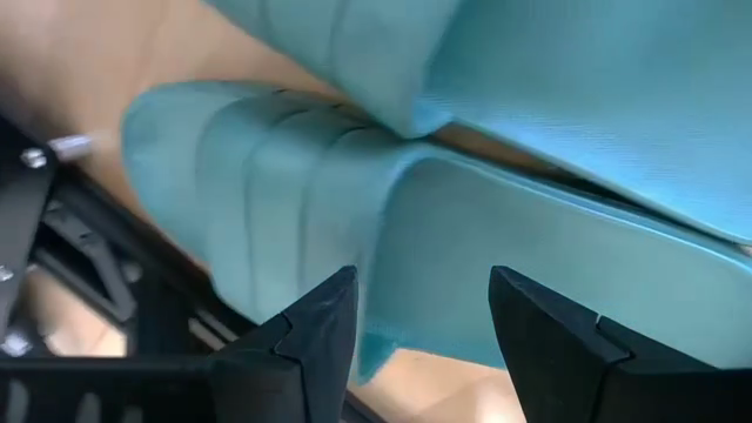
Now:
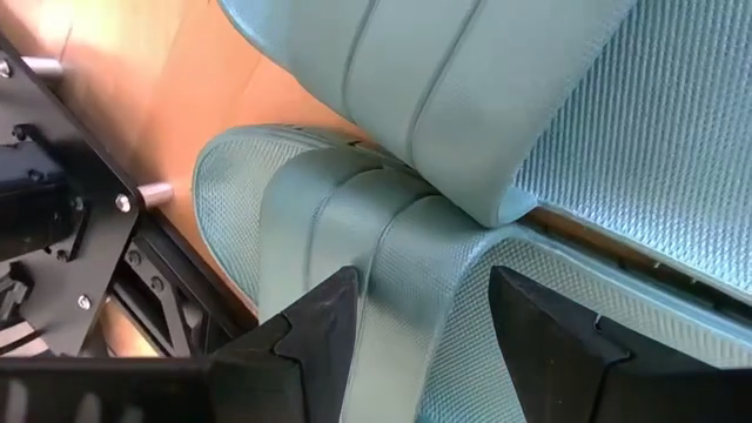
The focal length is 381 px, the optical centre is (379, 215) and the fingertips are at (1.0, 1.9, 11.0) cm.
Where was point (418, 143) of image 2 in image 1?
[338, 58]
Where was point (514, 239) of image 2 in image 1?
[432, 158]
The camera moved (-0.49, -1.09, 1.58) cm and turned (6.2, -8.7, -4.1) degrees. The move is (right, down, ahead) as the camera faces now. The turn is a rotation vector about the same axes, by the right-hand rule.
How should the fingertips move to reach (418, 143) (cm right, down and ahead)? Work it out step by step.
Match in image 1: (338, 58)
Lens distortion: too large to triangulate
Depth by eye ≈ 10.6 cm
Right of the camera = (x − centre x) × depth / focal length = (418 − 379) × 10.6 / 381 = 1.1 cm
Down from the camera = (y − centre y) × depth / focal length = (143 − 215) × 10.6 / 381 = -2.0 cm
Offset = (right, down, depth) − fingertips = (1.1, -2.0, 10.6) − (1.0, 1.9, 11.0) = (0.1, -3.9, -0.4) cm
Would the fingertips close on that exact spot? no
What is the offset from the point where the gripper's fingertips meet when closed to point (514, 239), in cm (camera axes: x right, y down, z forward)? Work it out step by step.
Match in image 1: (432, 158)
Lens distortion: small
Without the rotation = (432, 158) rotated by (-6.2, 8.7, 4.1) degrees = (494, 205)
Parallax in y = 205 − 239 = -34 px
Pixels from centre = 205 − 215 = -10 px
Depth = (focal length × move down − pixels from centre × move ahead) / parallax = (381 × (-1.09) − (-10) × 1.58) / (-34) = (-415.29 − (-15.8)) / (-34) = -399.49 / (-34) = 11.7 cm
Right of the camera = (x − centre x) × depth / focal length = (514 − 379) × 11.7 / 381 = 4.1 cm
Down from the camera = (y − centre y) × depth / focal length = (239 − 215) × 11.7 / 381 = 0.7 cm
Offset = (right, down, depth) − fingertips = (4.1, 0.7, 11.7) − (1.0, 1.9, 11.0) = (3.1, -1.2, 0.7) cm
Would the fingertips close on that exact spot? maybe
